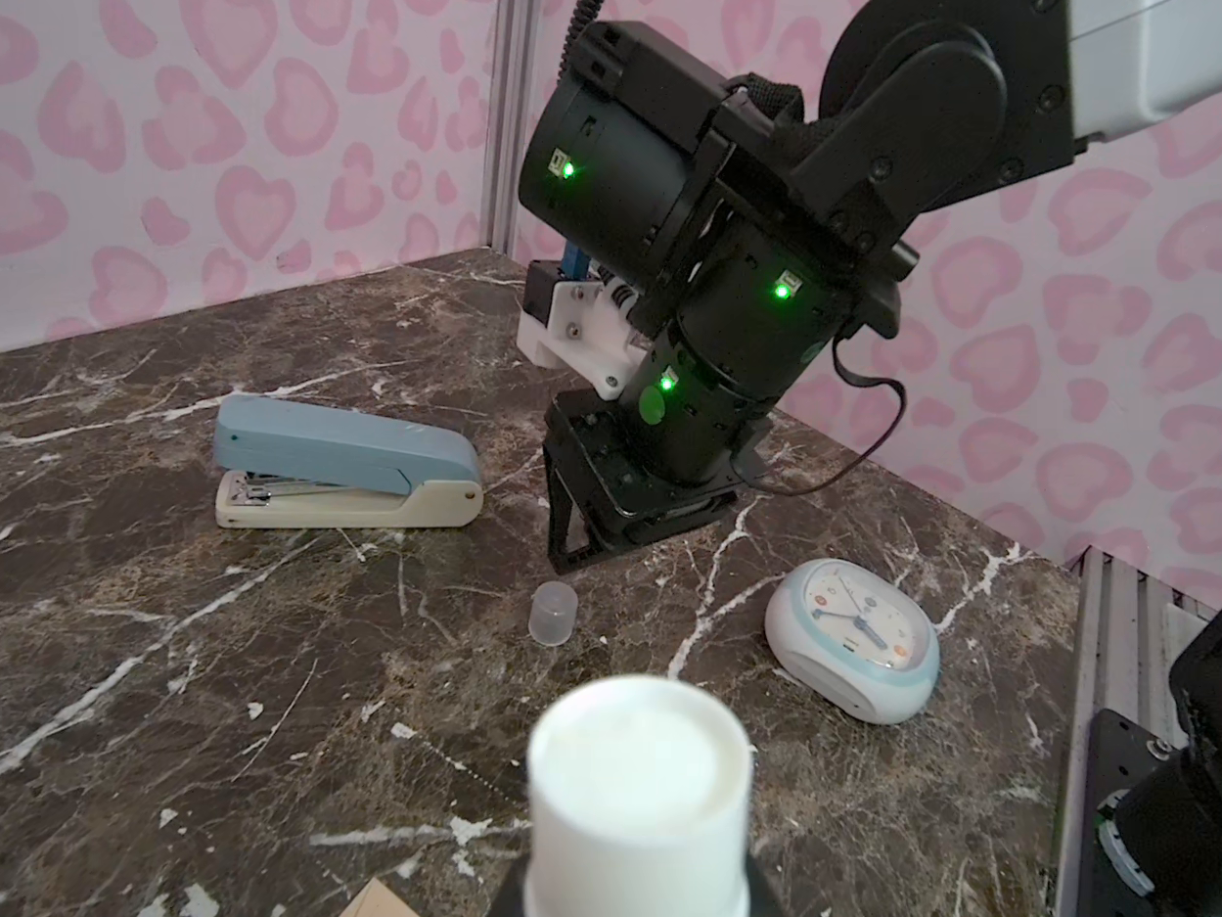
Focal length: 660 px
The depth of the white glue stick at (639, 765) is 6.5 centimeters.
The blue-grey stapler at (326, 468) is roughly 6.6 centimeters across.
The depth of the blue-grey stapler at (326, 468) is 38.0 centimeters.
